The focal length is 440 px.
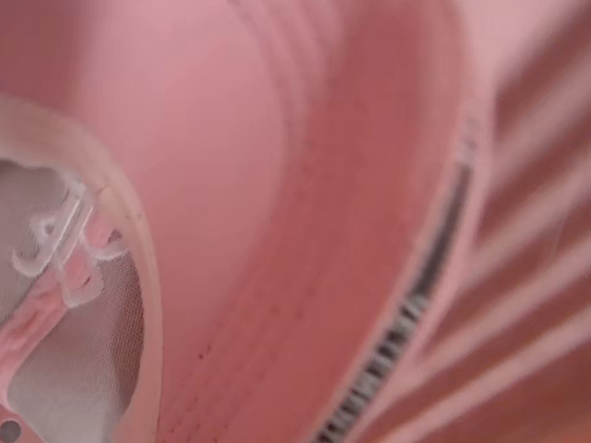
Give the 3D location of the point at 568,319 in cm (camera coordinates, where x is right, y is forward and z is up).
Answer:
(6.1, 11.7, -2.1)

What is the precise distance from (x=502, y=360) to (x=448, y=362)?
0.040 feet

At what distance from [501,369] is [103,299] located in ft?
0.364

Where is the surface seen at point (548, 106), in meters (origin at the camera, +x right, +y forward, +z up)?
(0.049, 0.103, 0.022)

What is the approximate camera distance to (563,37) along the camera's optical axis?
98 mm

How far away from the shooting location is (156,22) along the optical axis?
0.081 m

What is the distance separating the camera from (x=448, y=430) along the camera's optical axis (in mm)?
136

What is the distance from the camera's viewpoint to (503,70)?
0.331ft

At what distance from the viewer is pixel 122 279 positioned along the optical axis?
0.411 ft

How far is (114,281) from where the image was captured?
12.6 cm

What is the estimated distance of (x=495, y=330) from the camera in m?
0.123

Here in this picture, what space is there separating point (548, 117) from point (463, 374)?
0.210 ft

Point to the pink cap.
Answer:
[192, 121]

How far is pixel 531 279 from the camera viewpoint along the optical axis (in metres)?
0.116

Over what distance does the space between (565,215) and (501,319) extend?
0.028 m
